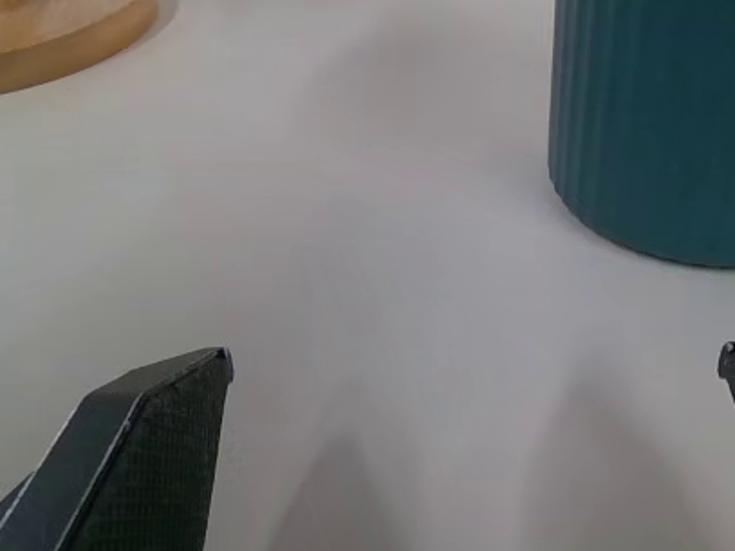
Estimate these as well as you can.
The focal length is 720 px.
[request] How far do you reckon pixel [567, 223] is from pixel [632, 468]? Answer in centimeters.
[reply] around 7.8 cm
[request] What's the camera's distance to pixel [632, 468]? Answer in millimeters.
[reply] around 120 mm
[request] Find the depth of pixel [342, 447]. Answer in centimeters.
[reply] around 13.2 cm
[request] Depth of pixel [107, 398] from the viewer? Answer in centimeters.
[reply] around 7.6 cm
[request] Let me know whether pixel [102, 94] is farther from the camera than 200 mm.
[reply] yep
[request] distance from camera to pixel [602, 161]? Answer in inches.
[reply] around 6.3 in
